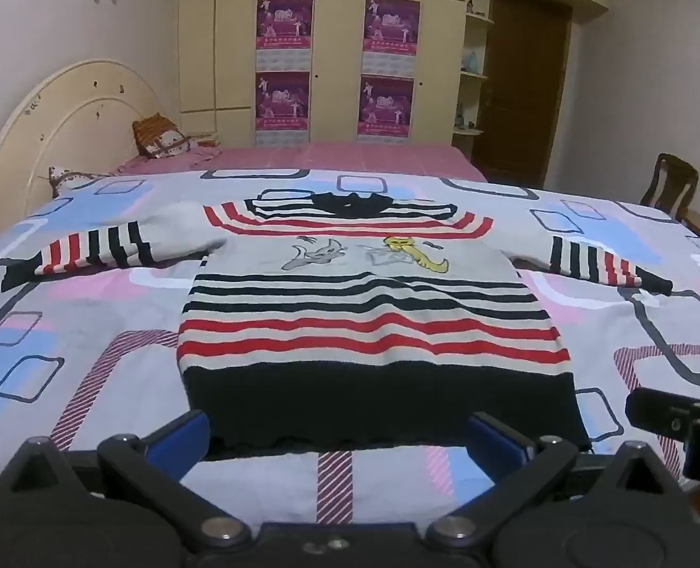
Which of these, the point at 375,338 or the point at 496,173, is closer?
the point at 375,338

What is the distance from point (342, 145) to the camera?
7.378ft

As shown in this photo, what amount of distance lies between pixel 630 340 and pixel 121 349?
24.09 inches

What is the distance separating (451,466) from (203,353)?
24.3cm

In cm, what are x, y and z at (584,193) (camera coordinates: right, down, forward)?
(212.6, -86.9, 306.3)

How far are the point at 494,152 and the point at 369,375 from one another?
3.603 meters

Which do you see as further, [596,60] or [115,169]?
[596,60]

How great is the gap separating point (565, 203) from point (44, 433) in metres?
1.116

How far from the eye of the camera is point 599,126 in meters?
2.739

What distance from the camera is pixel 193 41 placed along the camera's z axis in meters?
2.345

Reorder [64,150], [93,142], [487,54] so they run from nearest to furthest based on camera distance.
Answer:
[64,150] → [93,142] → [487,54]

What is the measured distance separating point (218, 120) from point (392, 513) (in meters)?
3.022

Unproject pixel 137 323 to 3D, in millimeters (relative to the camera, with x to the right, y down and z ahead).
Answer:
(-234, 40, 387)

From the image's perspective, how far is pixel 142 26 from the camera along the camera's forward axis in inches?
69.98

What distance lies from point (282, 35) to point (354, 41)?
0.523 m

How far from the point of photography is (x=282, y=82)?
2.612m

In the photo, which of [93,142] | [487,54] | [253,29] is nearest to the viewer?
[93,142]

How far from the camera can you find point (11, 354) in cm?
31.7

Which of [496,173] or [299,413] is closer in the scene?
[299,413]

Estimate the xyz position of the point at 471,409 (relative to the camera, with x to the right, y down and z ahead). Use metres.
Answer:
(0.107, 0.107, 0.318)

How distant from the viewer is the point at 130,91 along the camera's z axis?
1761mm

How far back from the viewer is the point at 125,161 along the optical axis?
1.816 m

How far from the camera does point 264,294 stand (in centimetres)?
44.7
